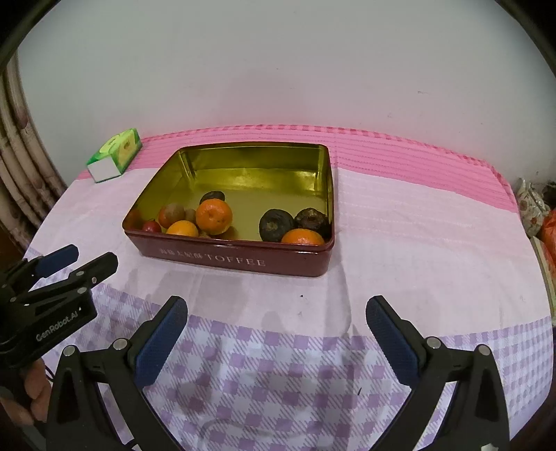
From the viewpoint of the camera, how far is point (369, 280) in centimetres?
19.7

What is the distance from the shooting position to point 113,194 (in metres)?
0.328

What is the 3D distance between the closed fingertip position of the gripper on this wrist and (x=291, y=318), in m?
0.067

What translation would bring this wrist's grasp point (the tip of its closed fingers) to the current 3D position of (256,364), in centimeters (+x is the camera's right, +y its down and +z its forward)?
(-1.8, 7.4, 2.9)

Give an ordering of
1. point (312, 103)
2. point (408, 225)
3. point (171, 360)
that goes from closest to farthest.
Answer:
point (171, 360), point (408, 225), point (312, 103)

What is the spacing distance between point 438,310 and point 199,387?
24.5 cm

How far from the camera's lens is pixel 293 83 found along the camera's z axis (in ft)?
1.133

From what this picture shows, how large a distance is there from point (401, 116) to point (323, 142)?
19.3cm

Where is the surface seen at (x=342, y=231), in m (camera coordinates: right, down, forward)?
(0.076, -0.004, 0.238)

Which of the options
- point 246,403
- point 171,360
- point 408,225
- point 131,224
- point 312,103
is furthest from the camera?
point 312,103

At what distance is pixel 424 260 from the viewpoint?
8.05 inches

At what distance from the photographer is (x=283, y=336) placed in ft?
0.567

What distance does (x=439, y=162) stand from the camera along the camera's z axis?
32.4 cm

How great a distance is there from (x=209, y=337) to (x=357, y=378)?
0.446ft

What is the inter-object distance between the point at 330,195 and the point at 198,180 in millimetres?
215

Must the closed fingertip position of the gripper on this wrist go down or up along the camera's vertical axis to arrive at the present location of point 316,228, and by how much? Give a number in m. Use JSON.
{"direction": "up", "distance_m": 0.044}

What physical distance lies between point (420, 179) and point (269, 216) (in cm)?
27.5

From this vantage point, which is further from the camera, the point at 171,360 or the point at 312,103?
the point at 312,103

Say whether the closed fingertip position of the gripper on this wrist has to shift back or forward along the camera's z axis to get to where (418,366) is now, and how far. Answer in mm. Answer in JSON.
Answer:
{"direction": "back", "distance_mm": 77}

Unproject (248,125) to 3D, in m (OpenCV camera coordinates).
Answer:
(-0.063, -0.246, 0.430)

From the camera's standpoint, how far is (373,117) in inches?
14.33

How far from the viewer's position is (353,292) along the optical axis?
0.629 feet

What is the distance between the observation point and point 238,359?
0.529 feet

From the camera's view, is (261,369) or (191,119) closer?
(261,369)

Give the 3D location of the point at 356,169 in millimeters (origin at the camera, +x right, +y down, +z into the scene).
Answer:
(128, -107, 314)

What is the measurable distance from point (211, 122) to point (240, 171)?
0.223m

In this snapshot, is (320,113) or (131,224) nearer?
(131,224)
